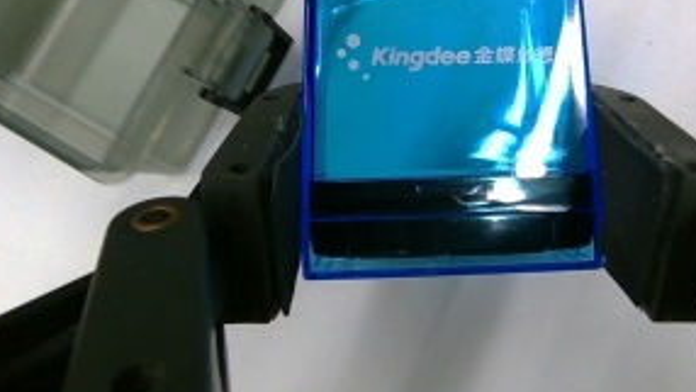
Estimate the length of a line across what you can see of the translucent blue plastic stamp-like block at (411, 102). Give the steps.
True span ≈ 4.5 cm
Endpoints: (307, 102), (590, 102)
Span in the image = 590 − 307 = 283 px
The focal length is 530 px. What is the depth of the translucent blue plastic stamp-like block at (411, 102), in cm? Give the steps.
Distance from the camera = focal length × true span ÷ span in the image = 530 × 4.5 ÷ 283 = 8.4 cm
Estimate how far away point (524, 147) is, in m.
0.08
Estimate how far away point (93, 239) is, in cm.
15.4
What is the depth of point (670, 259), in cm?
7.2
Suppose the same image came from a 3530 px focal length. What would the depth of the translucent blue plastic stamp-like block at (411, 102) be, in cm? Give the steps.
Distance from the camera = focal length × true span ÷ span in the image = 3530 × 4.5 ÷ 283 = 56.1 cm
